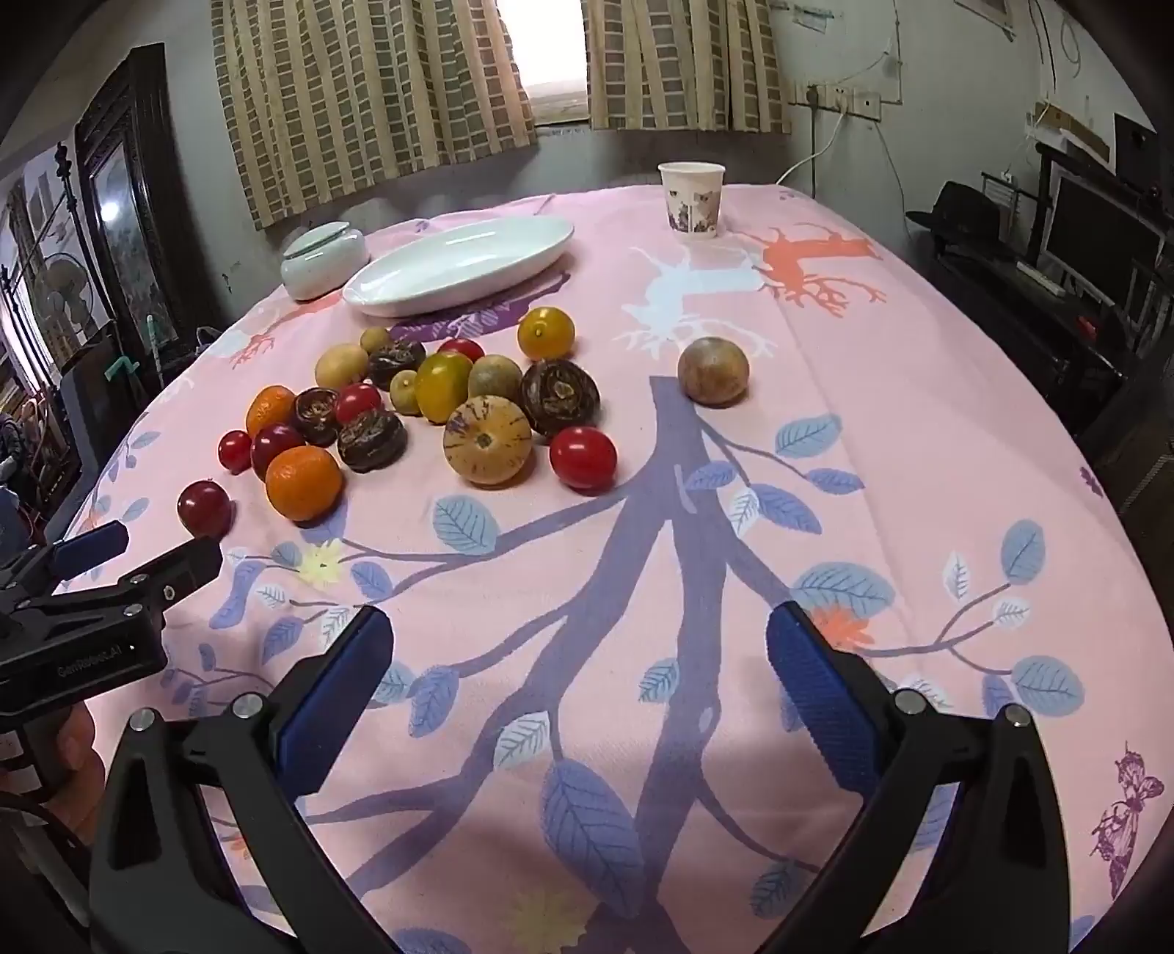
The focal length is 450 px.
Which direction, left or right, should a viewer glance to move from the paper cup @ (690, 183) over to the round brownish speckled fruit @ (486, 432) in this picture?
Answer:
Left.
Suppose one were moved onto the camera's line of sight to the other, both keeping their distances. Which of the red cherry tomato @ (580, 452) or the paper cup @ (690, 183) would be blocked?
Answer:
The paper cup.
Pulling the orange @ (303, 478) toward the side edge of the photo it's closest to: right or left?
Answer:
Left.
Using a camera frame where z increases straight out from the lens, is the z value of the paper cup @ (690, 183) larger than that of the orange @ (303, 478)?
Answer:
Yes.
